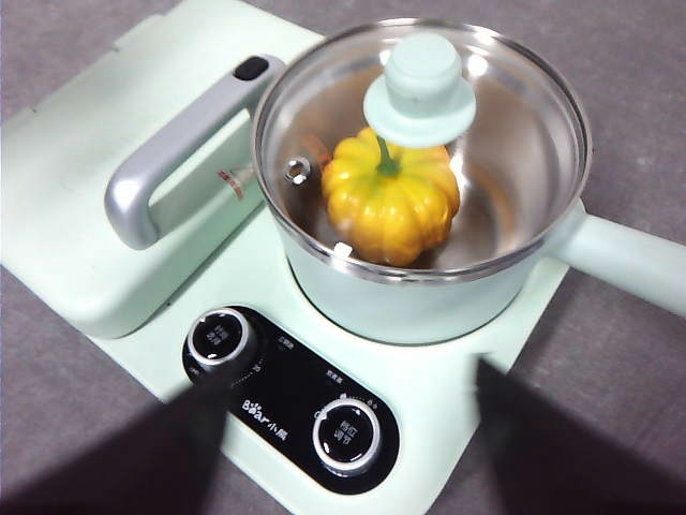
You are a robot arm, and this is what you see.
> Should the robot shift its gripper right or left to close the space between the gripper and the pumpkin @ x=391, y=197?
[1] right [2] left
1
> Would the gripper's fingertips be short of the pumpkin @ x=391, y=197 after a 0.3 m push forward?
[1] Yes [2] No
2
> To get to the small steamer @ x=429, y=295, does the pumpkin @ x=391, y=197 need to travel up or down in the frame?
[1] down [2] up
1
